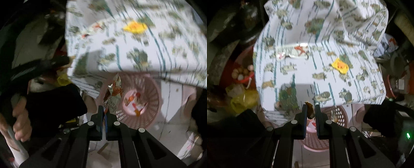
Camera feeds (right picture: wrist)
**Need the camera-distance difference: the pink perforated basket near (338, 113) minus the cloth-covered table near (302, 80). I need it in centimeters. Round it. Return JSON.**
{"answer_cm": 14}

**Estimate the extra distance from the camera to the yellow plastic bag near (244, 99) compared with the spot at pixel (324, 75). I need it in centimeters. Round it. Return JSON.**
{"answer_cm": 5}

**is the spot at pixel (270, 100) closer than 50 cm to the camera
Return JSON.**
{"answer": true}

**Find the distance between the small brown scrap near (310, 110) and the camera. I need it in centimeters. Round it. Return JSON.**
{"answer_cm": 12}

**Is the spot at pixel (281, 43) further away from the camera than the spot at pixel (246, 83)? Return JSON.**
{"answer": false}

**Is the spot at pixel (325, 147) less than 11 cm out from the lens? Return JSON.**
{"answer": false}

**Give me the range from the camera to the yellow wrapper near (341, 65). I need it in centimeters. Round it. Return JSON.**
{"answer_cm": 26}

